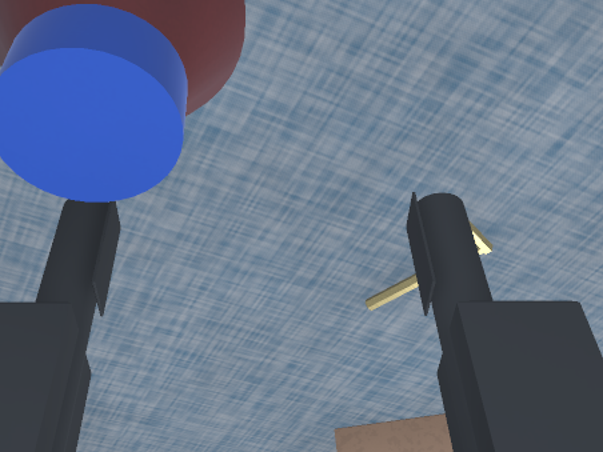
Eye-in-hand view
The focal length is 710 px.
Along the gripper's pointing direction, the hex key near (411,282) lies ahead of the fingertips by 7.7 centimeters.
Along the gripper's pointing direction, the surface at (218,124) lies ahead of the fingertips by 8.1 centimeters.
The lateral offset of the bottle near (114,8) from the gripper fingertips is 2.4 centimeters to the left.
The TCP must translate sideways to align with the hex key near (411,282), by 6.3 centimeters to the right.
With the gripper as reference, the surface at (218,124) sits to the left.
